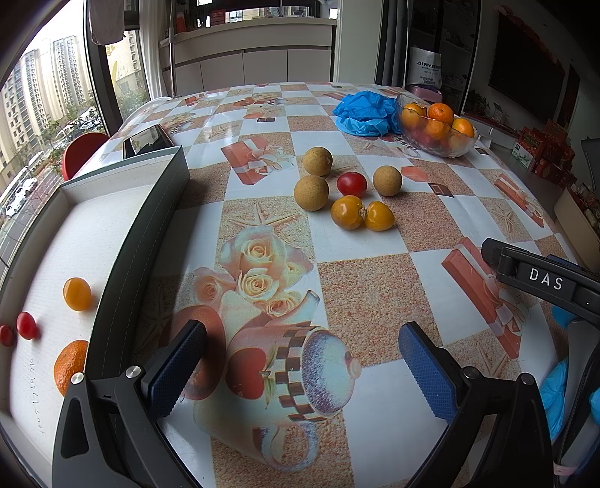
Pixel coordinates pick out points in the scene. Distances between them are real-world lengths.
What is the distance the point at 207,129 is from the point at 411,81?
1.596m

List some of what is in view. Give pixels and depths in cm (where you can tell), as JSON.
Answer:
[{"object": "white tray", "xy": [93, 233]}, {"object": "patterned tablecloth", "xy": [359, 300], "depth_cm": 12.5}]

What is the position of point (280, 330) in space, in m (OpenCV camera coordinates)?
(-0.011, 0.038, 0.114)

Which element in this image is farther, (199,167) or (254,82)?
(254,82)

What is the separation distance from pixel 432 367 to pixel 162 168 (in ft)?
0.800

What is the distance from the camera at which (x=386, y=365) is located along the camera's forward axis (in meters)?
0.102

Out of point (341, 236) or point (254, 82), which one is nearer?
point (341, 236)

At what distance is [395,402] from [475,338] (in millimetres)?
67

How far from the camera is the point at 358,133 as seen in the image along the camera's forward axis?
259 mm

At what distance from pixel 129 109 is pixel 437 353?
1824 mm

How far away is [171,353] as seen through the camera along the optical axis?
74mm

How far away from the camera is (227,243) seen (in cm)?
14.7

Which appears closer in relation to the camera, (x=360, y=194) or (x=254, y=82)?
(x=360, y=194)

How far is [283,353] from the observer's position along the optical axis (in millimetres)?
107

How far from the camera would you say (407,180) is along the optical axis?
0.657 feet

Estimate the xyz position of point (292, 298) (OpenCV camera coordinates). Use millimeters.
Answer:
(-5, 23, 126)

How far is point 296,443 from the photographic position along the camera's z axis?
0.079 m

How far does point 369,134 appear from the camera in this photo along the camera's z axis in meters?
0.255
